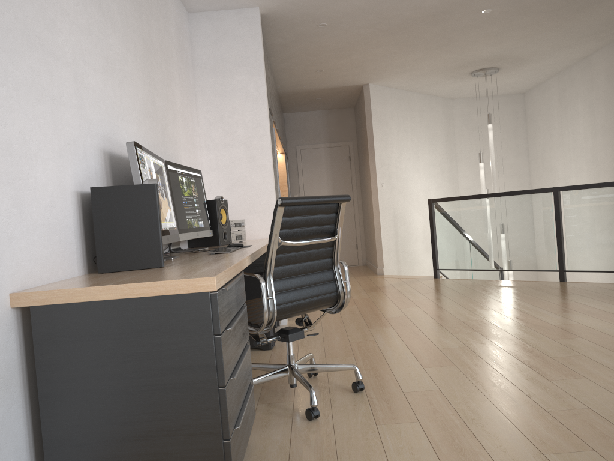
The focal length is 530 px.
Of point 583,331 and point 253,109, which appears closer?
point 583,331

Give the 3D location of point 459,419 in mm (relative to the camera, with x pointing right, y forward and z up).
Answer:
(641, 2234, -792)

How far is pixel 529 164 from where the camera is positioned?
9.07 meters

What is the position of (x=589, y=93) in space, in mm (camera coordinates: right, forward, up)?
(3724, 7018, 1808)

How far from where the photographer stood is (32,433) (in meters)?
1.59

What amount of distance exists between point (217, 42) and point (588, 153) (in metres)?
5.30

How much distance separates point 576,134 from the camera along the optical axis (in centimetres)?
742

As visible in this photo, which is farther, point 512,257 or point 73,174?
point 512,257

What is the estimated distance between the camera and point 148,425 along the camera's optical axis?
1.54 m

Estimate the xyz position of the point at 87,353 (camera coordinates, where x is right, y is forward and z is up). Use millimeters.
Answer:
(-633, 1532, -355)

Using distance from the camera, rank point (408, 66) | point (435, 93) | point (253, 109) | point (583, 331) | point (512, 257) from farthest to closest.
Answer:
1. point (435, 93)
2. point (408, 66)
3. point (512, 257)
4. point (253, 109)
5. point (583, 331)

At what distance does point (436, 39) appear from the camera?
5.76m

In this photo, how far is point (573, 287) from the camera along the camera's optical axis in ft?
17.2

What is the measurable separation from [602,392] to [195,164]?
10.5 ft

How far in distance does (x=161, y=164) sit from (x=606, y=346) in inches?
108

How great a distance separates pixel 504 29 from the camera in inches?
220

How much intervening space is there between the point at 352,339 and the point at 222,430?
235cm

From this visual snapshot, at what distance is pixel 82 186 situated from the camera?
6.85ft

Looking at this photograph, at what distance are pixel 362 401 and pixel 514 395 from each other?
2.30 feet

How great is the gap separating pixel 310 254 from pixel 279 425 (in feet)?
2.59

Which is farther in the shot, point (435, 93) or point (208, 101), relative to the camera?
point (435, 93)

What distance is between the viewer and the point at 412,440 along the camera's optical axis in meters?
2.07

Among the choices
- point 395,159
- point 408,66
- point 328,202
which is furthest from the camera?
point 395,159
